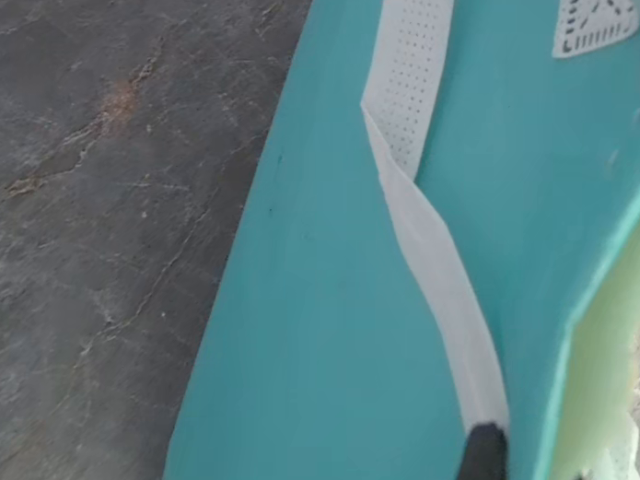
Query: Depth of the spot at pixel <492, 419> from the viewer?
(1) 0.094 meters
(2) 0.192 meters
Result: (1)
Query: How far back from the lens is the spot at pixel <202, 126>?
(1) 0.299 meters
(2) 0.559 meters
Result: (1)
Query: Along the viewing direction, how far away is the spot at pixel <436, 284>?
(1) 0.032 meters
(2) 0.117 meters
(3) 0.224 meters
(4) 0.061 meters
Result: (2)
